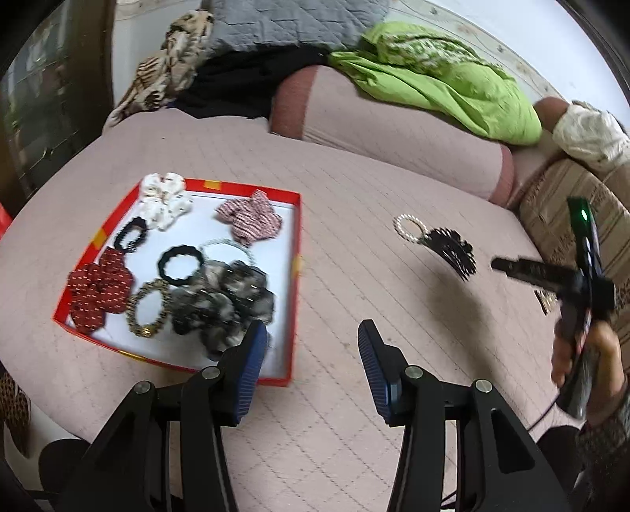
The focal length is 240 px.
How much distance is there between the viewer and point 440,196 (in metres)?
0.523

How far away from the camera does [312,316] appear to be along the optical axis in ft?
0.834

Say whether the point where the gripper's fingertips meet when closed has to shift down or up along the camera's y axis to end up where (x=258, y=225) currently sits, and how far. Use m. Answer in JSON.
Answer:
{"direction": "up", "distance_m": 0.080}

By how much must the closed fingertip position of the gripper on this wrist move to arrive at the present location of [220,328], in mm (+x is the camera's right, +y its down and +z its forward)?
(-74, 17, 49)

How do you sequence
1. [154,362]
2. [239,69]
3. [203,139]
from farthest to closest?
1. [239,69]
2. [203,139]
3. [154,362]

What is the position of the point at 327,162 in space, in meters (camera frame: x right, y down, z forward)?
(0.032, -0.220, 0.496)

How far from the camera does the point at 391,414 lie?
61 mm

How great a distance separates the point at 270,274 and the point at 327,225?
13.0 centimetres

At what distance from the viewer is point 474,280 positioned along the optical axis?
0.354 metres

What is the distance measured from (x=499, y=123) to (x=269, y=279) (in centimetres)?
78.2

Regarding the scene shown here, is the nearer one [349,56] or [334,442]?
[334,442]

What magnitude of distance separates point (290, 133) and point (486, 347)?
25.37 inches

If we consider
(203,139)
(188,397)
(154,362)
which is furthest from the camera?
(203,139)

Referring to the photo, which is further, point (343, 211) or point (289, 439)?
point (343, 211)

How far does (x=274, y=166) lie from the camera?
17.45 inches

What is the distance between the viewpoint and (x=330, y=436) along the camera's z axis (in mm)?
174

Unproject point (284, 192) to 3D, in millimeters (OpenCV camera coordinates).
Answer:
(-42, -105, 344)

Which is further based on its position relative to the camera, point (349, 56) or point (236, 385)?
point (349, 56)

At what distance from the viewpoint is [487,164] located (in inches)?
22.04

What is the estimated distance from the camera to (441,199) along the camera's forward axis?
20.24 inches

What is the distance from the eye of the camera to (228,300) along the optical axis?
0.635 ft

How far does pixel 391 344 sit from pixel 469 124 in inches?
26.03

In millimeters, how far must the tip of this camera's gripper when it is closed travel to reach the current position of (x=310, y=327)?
118

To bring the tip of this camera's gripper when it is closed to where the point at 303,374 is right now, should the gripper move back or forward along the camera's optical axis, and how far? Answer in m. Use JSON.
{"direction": "forward", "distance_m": 0.079}

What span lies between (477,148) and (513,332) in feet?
1.810

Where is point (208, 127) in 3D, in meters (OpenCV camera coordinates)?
(-0.266, -0.343, 0.502)

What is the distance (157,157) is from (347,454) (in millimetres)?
584
